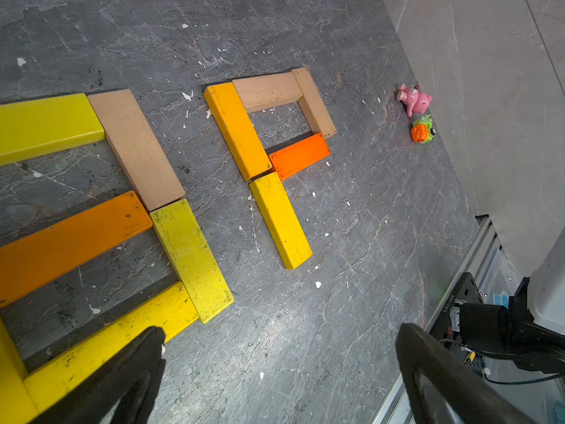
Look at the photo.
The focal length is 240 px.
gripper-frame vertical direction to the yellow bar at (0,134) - up
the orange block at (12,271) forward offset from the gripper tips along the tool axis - 4.4 centimetres
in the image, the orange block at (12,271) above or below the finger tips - above
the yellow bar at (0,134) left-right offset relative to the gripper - left: 16.9 centimetres
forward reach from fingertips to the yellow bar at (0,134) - 8.5 centimetres
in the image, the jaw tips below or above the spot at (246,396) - above
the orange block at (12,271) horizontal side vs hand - left
